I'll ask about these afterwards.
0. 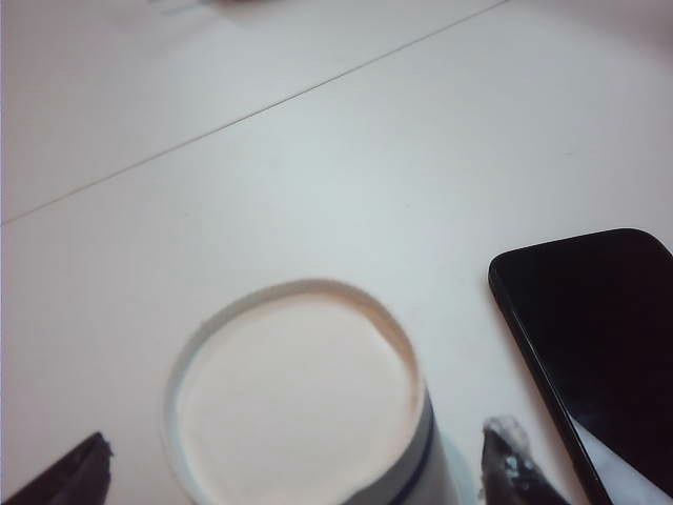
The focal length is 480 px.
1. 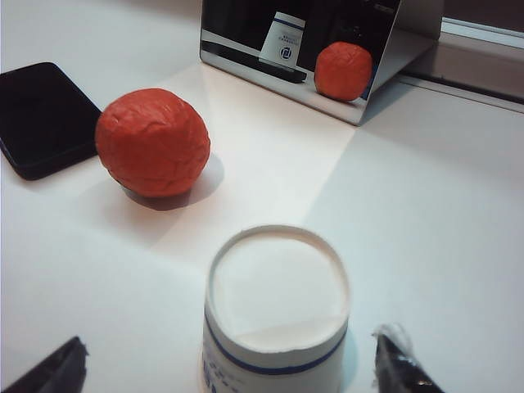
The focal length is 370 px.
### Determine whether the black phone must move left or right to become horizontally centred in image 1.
right

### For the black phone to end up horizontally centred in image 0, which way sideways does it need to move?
left

